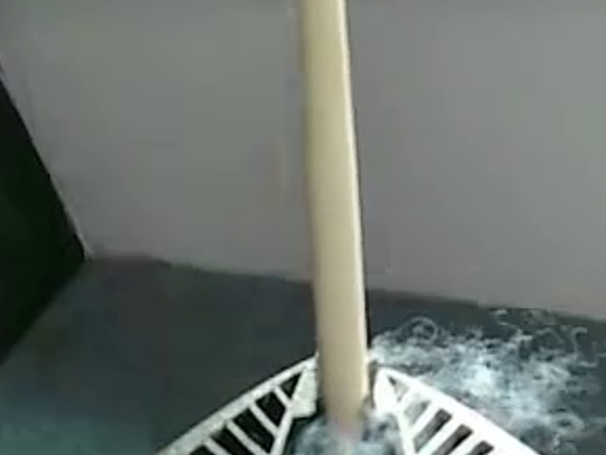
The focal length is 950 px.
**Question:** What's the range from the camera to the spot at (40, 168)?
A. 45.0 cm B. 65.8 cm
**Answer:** B

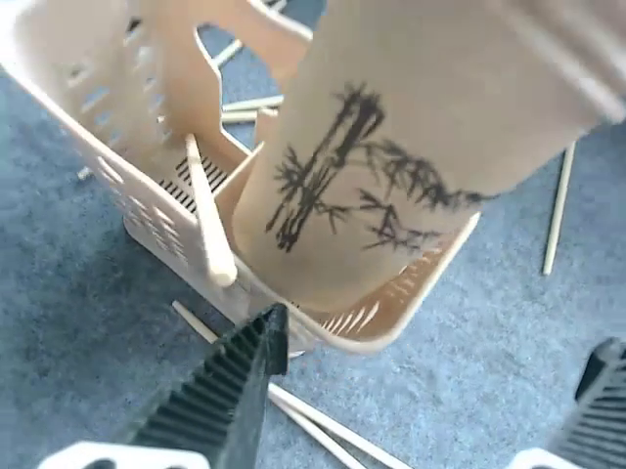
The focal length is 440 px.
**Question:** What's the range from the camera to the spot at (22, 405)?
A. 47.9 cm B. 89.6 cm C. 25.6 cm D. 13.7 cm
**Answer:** C

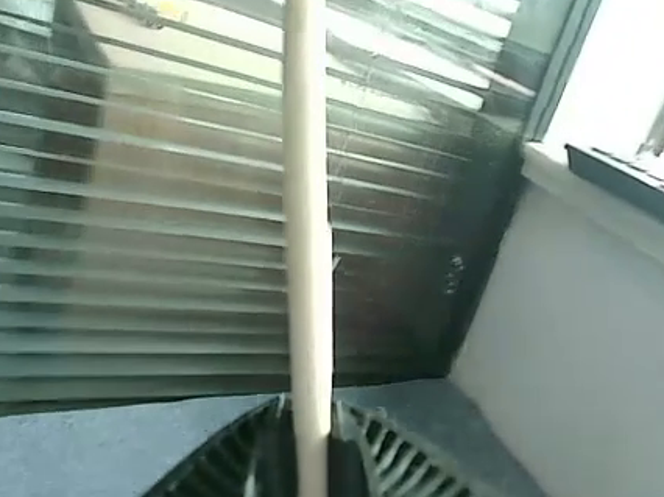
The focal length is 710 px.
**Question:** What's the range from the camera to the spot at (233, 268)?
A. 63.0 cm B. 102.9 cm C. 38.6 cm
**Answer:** A

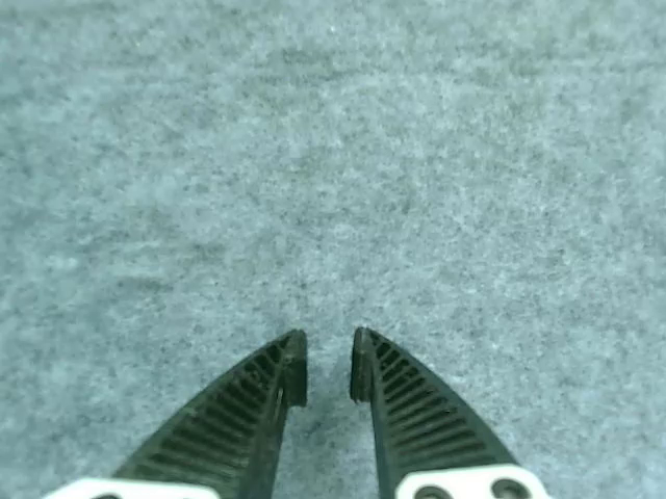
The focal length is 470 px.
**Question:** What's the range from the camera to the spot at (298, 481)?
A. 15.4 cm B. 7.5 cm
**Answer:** A

